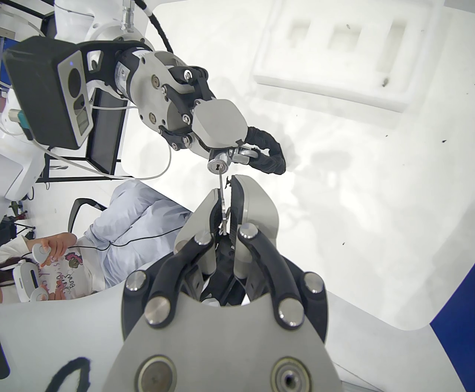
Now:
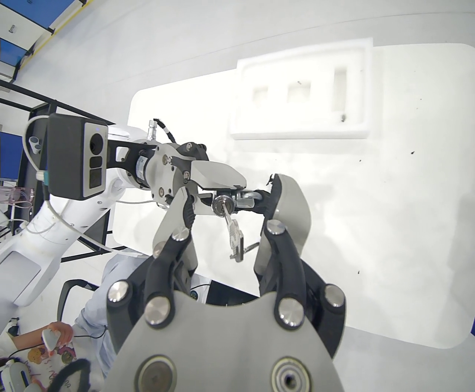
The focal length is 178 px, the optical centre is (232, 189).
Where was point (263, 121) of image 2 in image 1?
[294, 66]
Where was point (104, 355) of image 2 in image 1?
[108, 264]
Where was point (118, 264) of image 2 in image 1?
[125, 191]
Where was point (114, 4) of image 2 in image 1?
out of view
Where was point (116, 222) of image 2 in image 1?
[125, 150]
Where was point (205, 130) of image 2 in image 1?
[227, 65]
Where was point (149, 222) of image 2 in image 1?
[156, 156]
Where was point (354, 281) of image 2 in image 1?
[339, 250]
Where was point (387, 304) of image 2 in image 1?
[362, 276]
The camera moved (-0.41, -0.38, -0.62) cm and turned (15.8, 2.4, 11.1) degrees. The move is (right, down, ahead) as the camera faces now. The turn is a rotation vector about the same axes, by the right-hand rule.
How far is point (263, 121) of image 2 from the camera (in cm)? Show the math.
Same point in image 1: (294, 66)
Lens distortion: too large to triangulate
Depth by eye ≈ 42.0 cm
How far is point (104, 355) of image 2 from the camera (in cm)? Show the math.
Same point in image 1: (108, 264)
Lens distortion: too large to triangulate
Depth by eye ≈ 65.9 cm
